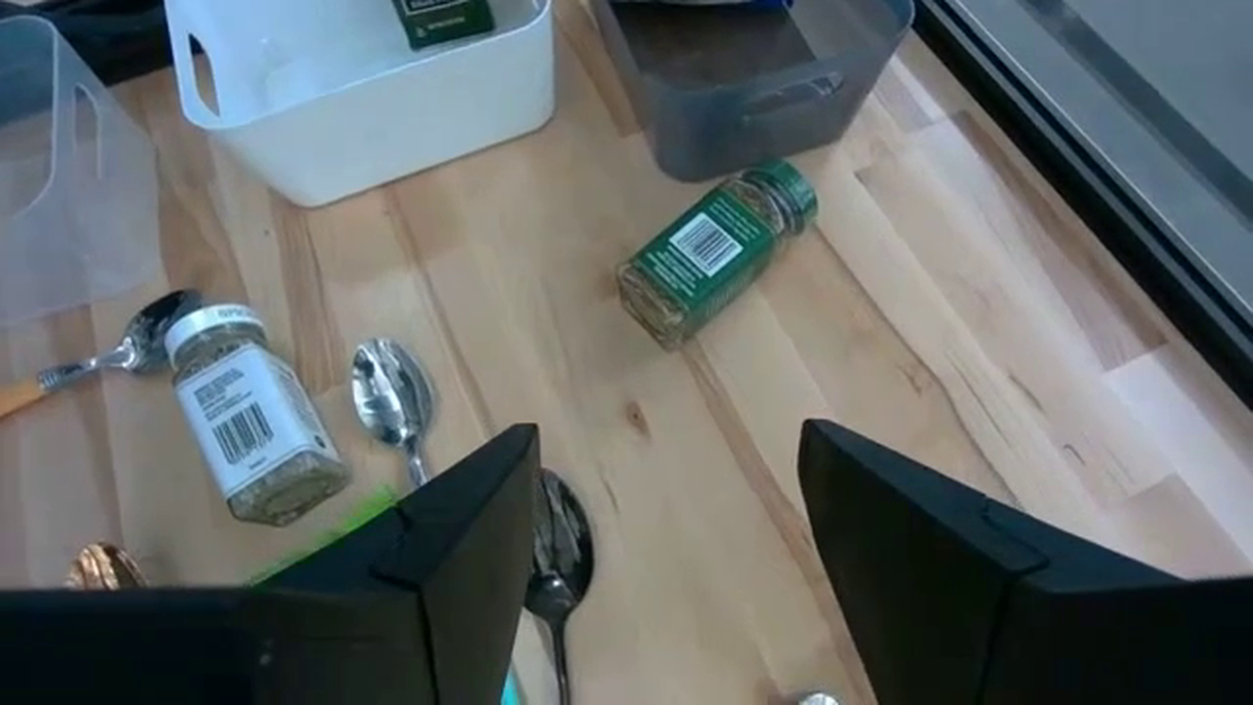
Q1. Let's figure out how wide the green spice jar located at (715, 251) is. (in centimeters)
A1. 4.7 cm

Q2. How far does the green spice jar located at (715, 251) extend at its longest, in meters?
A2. 0.113 m

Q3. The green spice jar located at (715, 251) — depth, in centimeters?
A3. 31.2 cm

